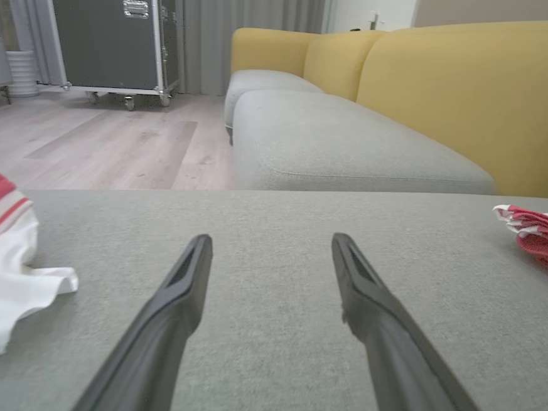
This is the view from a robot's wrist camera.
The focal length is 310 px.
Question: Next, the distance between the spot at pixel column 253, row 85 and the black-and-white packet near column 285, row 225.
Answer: Black-and-white packet not visible.

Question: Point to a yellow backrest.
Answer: column 509, row 98

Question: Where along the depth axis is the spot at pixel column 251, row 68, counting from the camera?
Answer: 267cm.

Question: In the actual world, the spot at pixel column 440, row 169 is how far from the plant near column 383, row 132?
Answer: Not in view.

